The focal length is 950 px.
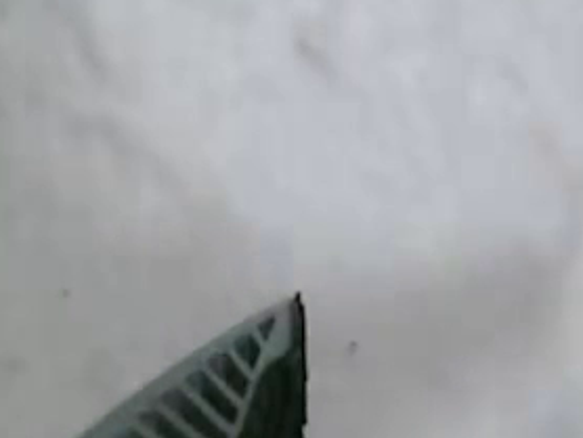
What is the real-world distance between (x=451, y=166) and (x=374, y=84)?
1.6cm

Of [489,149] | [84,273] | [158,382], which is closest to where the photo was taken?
[158,382]

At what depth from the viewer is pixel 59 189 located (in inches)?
6.07

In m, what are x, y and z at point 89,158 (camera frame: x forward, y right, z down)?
(0.152, -0.032, -0.010)

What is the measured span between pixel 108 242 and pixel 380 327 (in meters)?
0.045

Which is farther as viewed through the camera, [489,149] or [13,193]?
[13,193]

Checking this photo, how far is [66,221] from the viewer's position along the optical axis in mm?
154

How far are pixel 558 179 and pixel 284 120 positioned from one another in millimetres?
41

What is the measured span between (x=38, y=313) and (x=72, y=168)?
24mm

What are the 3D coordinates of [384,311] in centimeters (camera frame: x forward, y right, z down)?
(14.1, 1.4, 1.4)

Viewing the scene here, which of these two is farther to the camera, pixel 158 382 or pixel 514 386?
pixel 514 386

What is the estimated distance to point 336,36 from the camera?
13.9cm

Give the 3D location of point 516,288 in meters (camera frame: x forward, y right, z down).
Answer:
(0.136, 0.032, 0.010)

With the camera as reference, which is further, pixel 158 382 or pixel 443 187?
pixel 443 187

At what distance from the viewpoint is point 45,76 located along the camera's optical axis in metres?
0.152

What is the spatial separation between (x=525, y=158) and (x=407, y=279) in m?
0.025

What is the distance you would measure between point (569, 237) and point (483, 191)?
1.4 cm

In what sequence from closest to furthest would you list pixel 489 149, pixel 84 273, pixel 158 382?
pixel 158 382 < pixel 489 149 < pixel 84 273

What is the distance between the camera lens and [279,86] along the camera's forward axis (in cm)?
14.2

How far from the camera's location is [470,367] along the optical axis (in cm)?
13.9

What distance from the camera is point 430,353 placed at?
5.52 inches

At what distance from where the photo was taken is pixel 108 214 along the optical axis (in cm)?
15.2

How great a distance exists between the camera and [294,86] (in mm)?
141
